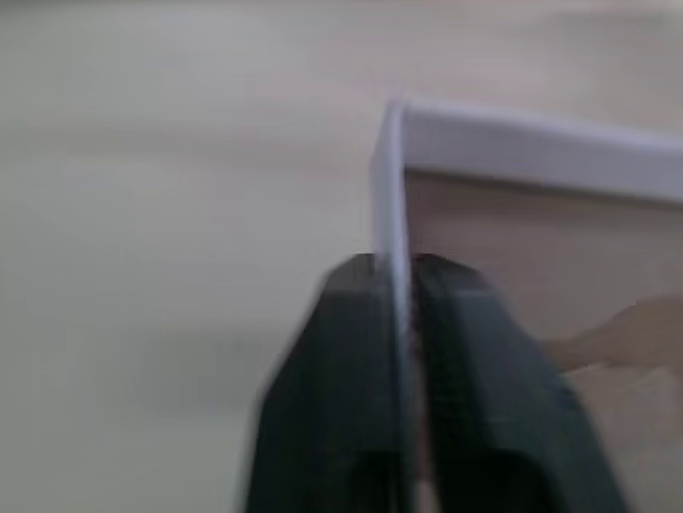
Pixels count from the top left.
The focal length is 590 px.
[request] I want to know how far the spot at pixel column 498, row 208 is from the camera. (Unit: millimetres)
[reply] It's 119 millimetres away.
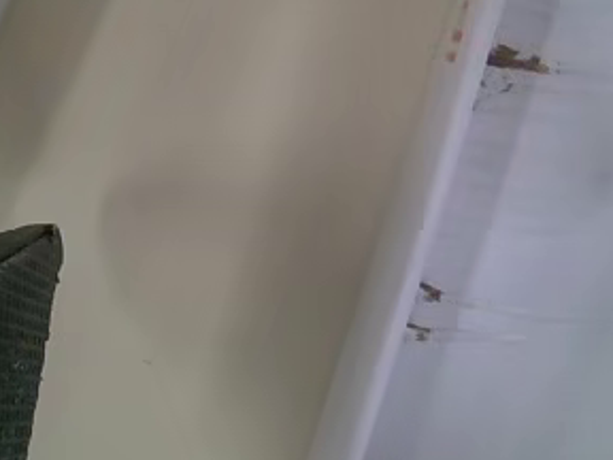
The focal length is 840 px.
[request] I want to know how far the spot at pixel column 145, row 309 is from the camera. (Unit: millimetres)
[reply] It's 120 millimetres away.
